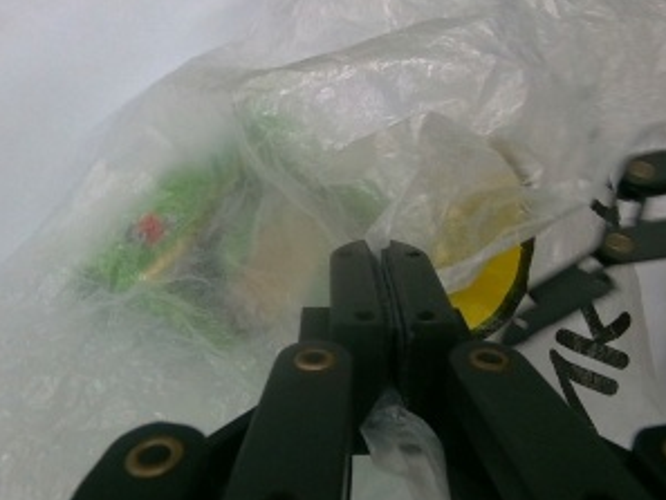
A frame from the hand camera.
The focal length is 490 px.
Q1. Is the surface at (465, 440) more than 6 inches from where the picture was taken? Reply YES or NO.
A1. NO.

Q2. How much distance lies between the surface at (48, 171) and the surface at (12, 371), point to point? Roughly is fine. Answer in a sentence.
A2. Measured in 3D, the distance from the surface at (48, 171) to the surface at (12, 371) is 4 inches.

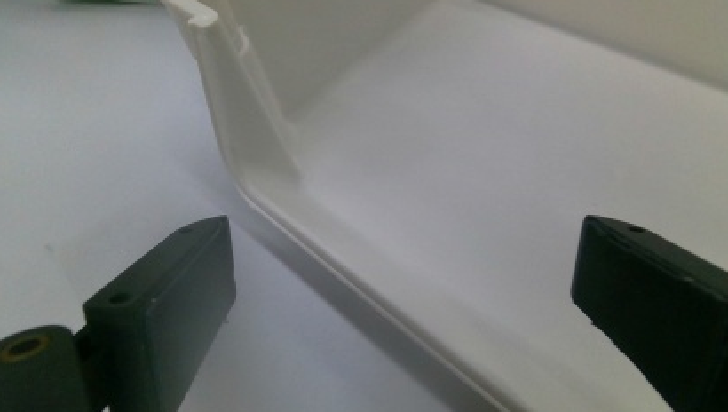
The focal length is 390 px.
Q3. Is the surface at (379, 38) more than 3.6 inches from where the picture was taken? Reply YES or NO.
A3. YES.

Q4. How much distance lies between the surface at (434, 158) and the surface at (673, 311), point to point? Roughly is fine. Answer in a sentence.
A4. Measured in 3D, the distance from the surface at (434, 158) to the surface at (673, 311) is 5 inches.

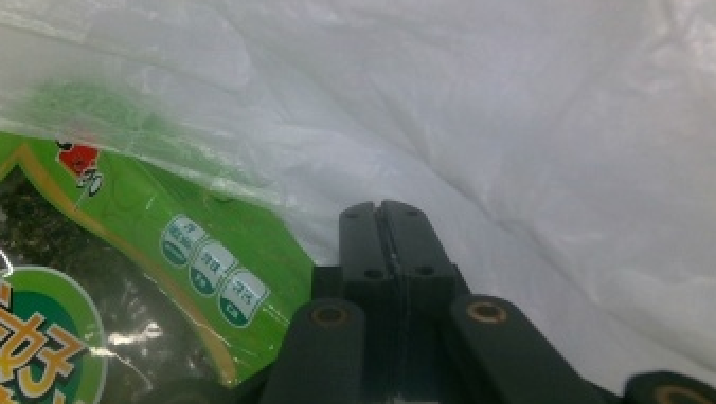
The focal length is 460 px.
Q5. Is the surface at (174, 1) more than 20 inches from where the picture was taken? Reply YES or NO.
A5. NO.

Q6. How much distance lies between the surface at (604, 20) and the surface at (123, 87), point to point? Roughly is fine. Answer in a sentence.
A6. Measured in 3D, the distance from the surface at (604, 20) to the surface at (123, 87) is 6 inches.

